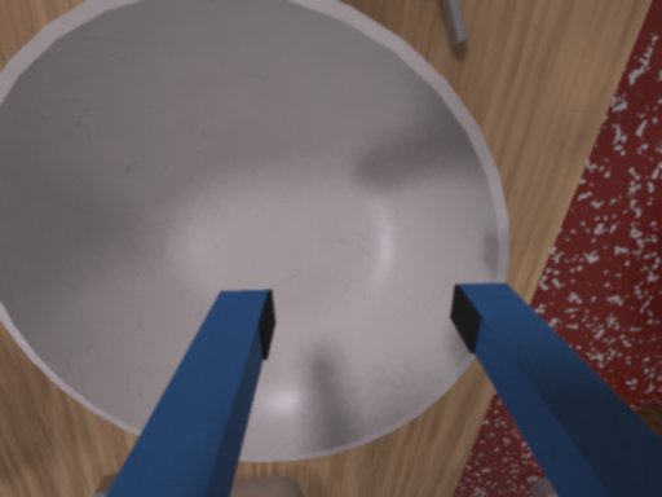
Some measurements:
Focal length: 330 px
### Robot, how far forward along the gripper's axis is the bowl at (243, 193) from your fingertips?
0.047 meters

### Robot, how far forward along the gripper's axis is the surface at (643, 26) from your fingertips?
0.054 meters

### Robot, how far forward along the gripper's axis is the nut at (542, 488) from your fingertips?
0.049 meters

### Robot, how far forward along the gripper's axis is the surface at (0, 243) from your fingertips?
0.014 meters

### Robot, how far forward along the gripper's axis is the surface at (651, 281) from your fingertips?
0.054 meters

### Tell me how to nudge the arm so it's aiming right at the bowl.
0.041 meters to the left, 0.019 meters up

